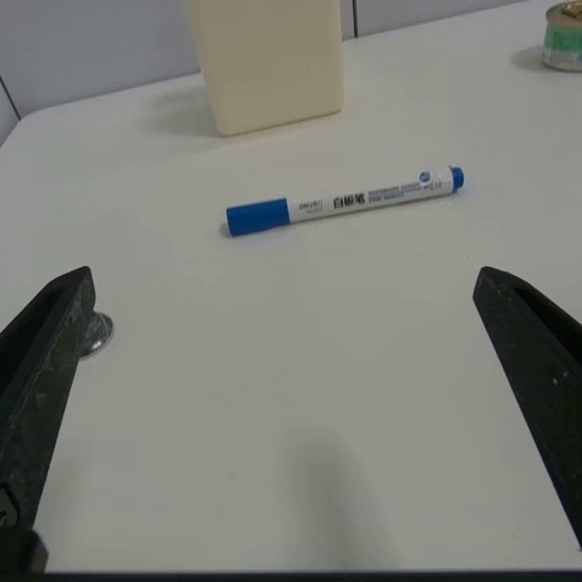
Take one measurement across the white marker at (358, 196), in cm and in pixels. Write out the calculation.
True size ≈ 14.6 cm
Opposite edges: (227, 222), (464, 176)
Size in the image = √((464 − 227)² + (222 − 176)²) = 241 px
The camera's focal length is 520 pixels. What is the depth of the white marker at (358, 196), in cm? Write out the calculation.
Distance = focal length × true size / size in the image = 520 × 14.6 / 241 = 31.5 cm
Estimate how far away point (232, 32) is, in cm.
38.7
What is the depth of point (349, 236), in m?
0.307
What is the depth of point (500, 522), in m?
0.172
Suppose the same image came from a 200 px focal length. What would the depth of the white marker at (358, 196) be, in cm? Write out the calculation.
Distance = focal length × true size / size in the image = 200 × 14.6 / 241 = 12.1 cm
